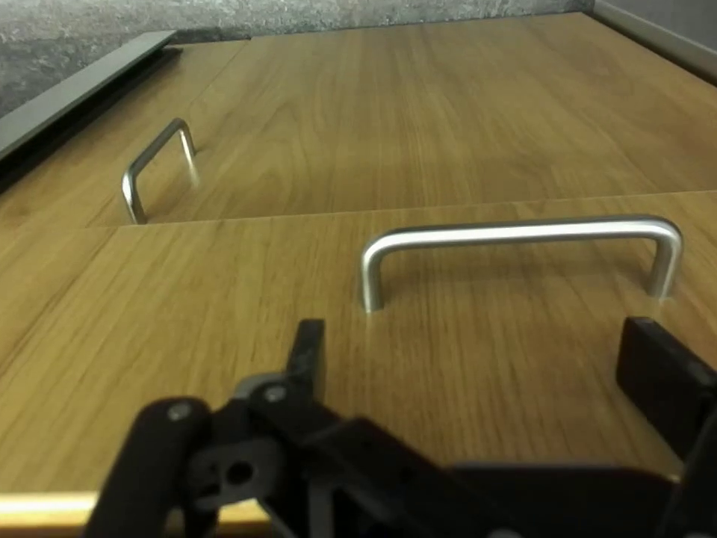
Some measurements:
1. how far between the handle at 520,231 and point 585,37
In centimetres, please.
Somewhere around 54.2 cm.
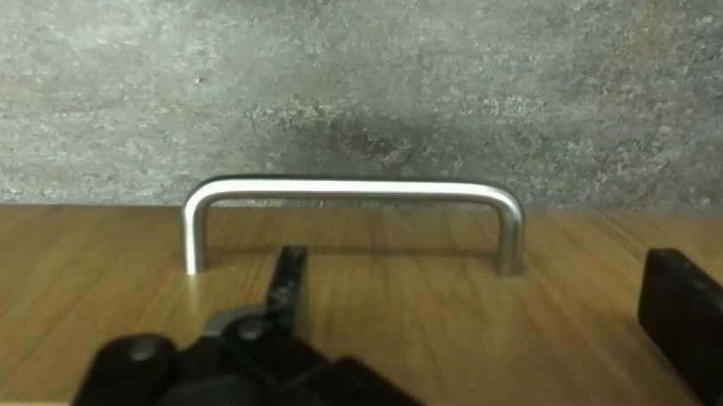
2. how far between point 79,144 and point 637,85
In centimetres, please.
Somewhere around 87.0 cm.
